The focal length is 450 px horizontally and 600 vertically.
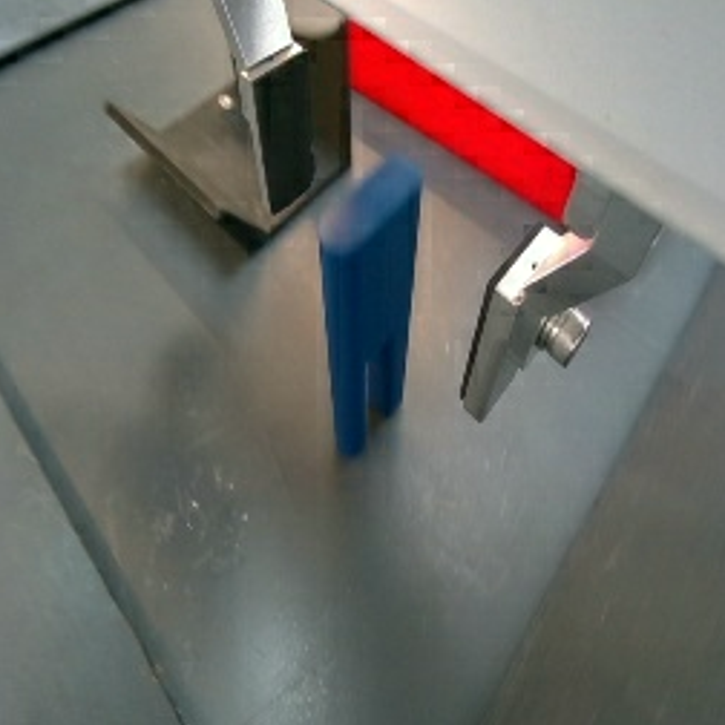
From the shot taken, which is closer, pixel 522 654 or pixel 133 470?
pixel 522 654

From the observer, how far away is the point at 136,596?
0.608 feet

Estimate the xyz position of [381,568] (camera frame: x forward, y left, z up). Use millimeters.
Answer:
(191, -8, -66)

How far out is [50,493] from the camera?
7.61 inches

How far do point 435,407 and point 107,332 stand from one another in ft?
0.598

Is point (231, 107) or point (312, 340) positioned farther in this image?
point (231, 107)

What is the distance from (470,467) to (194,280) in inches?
6.89

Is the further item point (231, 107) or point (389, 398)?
point (231, 107)

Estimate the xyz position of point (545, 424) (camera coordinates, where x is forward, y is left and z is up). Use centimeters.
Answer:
(22.1, -8.9, -2.3)

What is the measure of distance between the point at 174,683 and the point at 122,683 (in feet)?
0.068

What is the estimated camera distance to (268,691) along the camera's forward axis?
0.171 m

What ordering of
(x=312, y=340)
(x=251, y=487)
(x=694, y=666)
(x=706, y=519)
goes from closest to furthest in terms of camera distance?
(x=694, y=666)
(x=706, y=519)
(x=251, y=487)
(x=312, y=340)

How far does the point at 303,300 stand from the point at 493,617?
0.506 feet

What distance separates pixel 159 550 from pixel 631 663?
0.181 meters

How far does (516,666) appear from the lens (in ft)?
0.544

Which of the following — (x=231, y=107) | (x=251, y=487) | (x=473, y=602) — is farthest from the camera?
(x=231, y=107)

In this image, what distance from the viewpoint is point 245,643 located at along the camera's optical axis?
0.584ft

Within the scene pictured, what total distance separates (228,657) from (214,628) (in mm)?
11

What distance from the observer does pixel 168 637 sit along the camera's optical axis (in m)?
0.179

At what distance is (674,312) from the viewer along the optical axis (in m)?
0.251

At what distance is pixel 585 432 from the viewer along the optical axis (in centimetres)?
21.8

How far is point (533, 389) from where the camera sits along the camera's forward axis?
0.229m

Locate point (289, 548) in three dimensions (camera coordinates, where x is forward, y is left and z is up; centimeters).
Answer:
(19.5, 3.2, -6.1)
